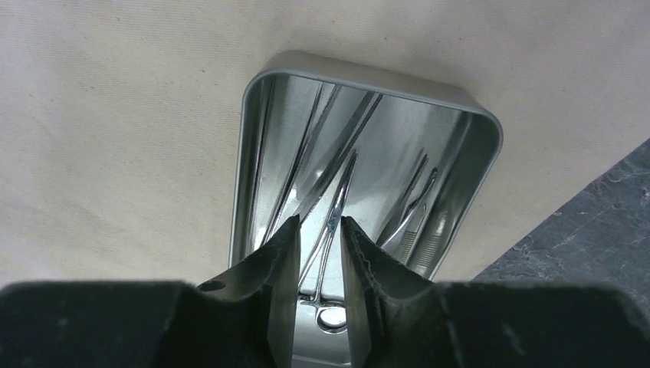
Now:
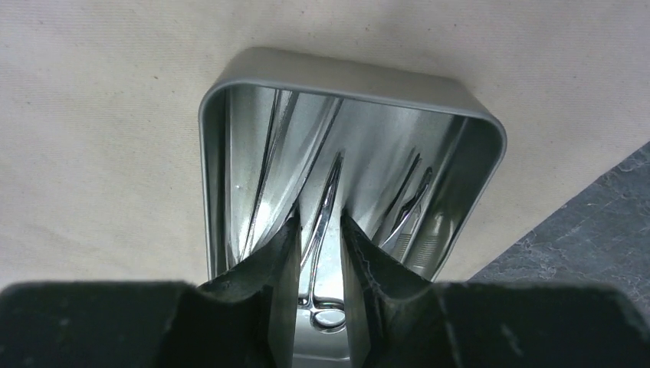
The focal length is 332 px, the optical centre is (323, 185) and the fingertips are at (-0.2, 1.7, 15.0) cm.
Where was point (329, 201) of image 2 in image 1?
[342, 196]
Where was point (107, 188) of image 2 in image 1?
[144, 171]
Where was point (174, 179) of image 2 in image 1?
[204, 166]
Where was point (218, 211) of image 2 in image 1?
[245, 200]
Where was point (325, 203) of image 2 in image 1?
[338, 198]
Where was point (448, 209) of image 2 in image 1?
[450, 209]
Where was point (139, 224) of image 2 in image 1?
[167, 208]
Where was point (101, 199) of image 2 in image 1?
[136, 181]
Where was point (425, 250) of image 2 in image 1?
[428, 249]
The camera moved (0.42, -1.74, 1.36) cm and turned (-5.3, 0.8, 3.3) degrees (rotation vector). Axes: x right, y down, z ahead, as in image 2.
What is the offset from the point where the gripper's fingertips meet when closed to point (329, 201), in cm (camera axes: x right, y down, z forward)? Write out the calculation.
In image 1: (342, 196)
Lens distortion: small
Without the rotation = (342, 196) rotated by (5.3, -0.8, -3.3) degrees = (337, 164)
Disparity in y = 164 - 201 = -37 px
Pixels from centre = 164 - 185 = -21 px
Depth = (focal length · move down - pixels from centre · move ahead) / disparity = (332 · (-1.74) - (-21) · 1.36) / (-37) = (-577.68 - (-28.56)) / (-37) = -549.12 / (-37) = 14.8 cm
Right of the camera = (x - centre x) · depth / focal length = (329 - 323) · 14.8 / 332 = 0.3 cm
Down from the camera = (y - centre y) · depth / focal length = (201 - 185) · 14.8 / 332 = 0.7 cm
From the fingertips = (right, down, depth) - fingertips = (0.3, 0.7, 14.8) - (-0.2, 1.7, 15.0) = (0.5, -1.0, -0.2) cm
Between the fingers? maybe
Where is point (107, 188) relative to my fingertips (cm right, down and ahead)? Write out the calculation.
In image 1: (144, 171)
Lens distortion: small
Without the rotation = (144, 171) rotated by (5.3, -0.8, -3.3) degrees = (135, 150)
Disparity in y = 150 - 188 = -38 px
Pixels from centre = 150 - 185 = -35 px
Depth = (focal length · move down - pixels from centre · move ahead) / disparity = (332 · (-1.74) - (-35) · 1.36) / (-38) = (-577.68 - (-47.6)) / (-38) = -530.08 / (-38) = 13.9 cm
Right of the camera = (x - centre x) · depth / focal length = (107 - 323) · 13.9 / 332 = -9.0 cm
Down from the camera = (y - centre y) · depth / focal length = (188 - 185) · 13.9 / 332 = 0.1 cm
From the fingertips = (right, down, depth) - fingertips = (-9.0, 0.1, 13.9) - (-0.2, 1.7, 15.0) = (-8.8, -1.6, -1.1) cm
Between the fingers? no
